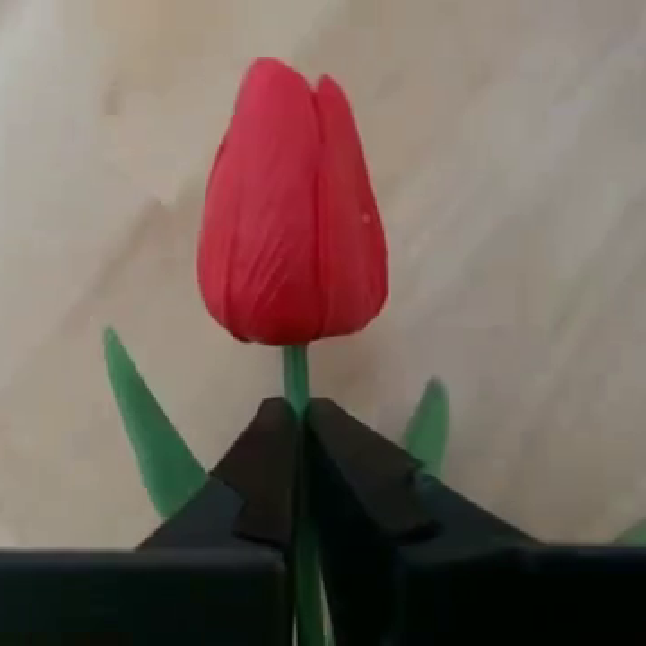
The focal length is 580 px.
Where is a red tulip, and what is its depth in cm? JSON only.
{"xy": [291, 207], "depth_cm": 9.3}
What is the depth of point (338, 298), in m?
0.095
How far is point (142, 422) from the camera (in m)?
0.153
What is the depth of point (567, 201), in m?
0.148
